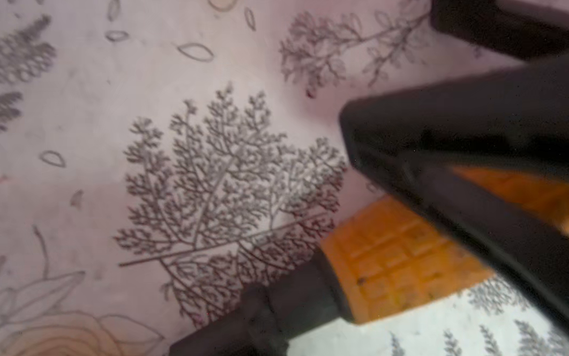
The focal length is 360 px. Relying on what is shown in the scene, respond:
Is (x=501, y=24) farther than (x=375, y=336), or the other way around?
(x=375, y=336)

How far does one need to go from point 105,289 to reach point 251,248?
0.121 ft

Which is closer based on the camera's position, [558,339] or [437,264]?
[437,264]

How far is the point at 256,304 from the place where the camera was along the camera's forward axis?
0.086 meters

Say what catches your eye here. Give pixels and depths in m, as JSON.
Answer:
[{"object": "screwdriver", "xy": [396, 264], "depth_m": 0.085}]

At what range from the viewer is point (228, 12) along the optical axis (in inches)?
3.32

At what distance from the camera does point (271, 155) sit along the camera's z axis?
0.092 metres

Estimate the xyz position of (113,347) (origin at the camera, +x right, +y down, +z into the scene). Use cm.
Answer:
(-4.3, 3.9, 9.0)

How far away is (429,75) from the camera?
0.100 metres

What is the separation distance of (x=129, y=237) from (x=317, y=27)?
6.8cm

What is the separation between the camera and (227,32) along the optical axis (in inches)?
3.35

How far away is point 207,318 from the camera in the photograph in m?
0.095

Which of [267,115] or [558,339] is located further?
[558,339]

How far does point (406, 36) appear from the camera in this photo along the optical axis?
3.81 inches

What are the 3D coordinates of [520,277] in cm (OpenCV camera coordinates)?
(4.0, 1.5, 6.3)

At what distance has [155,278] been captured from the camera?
0.090 m
